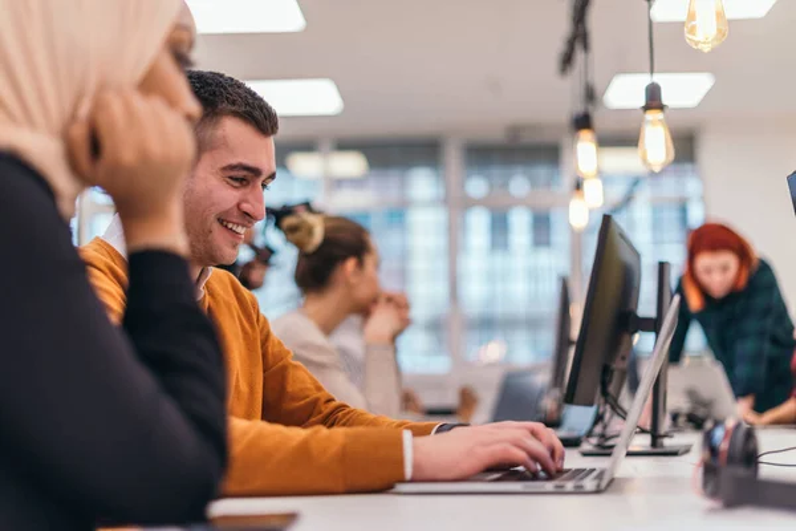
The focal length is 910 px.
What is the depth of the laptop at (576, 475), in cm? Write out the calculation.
Endpoints: (394, 491), (680, 298)
Physical size ≈ 43.6 cm
Size in pixels = √((680 − 394)² + (491 − 298)²) = 345 px
Depth = focal length × physical size ÷ size in pixels = 910 × 43.6 ÷ 345 = 115.0 cm
